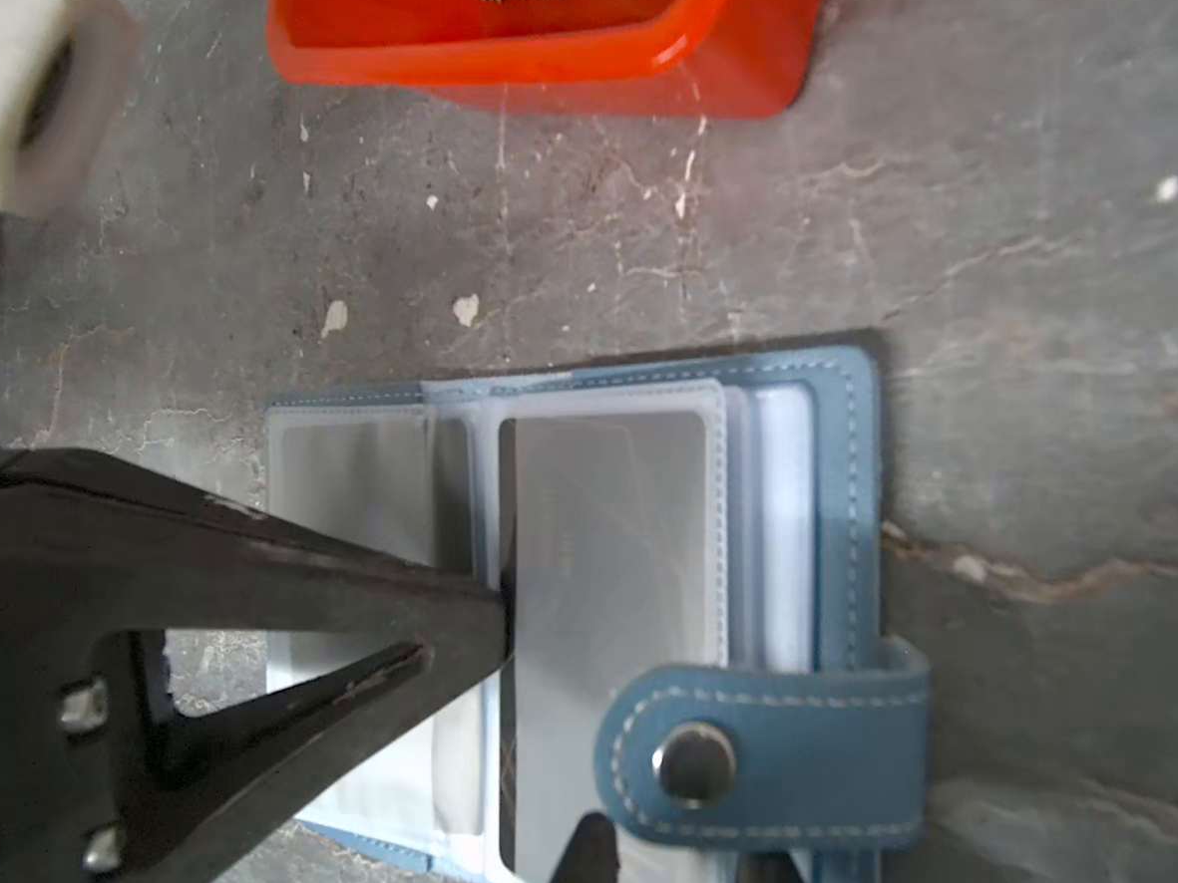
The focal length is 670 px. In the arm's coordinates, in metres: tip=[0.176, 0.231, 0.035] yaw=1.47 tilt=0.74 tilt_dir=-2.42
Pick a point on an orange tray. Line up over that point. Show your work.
Orange tray: pixel (375, 8)
Where the gripper would land: (752, 779)
Error right in the picture ~ -0.059 m
Error up in the picture ~ 0.128 m
Picture right, in the arm's axes = (cos(yaw), sin(yaw)) = (cos(1.47), sin(1.47)) = (0.101, 0.995)
Picture up, in the arm's axes = (-sin(yaw), cos(yaw)) = (-0.995, 0.101)
Move = error right * picture right + error up * picture up = -0.059 * (0.101, 0.995) + 0.128 * (-0.995, 0.101) = (-0.133, -0.046) m
Goal = tip + move = (0.176, 0.231) + (-0.133, -0.046) = (0.043, 0.185) m
Distance to move = sqrt((-0.133)**2 + (-0.046)**2) = 0.141 m
Already lined up (within 0.02 m)? 0.141 >= 0.02, so no
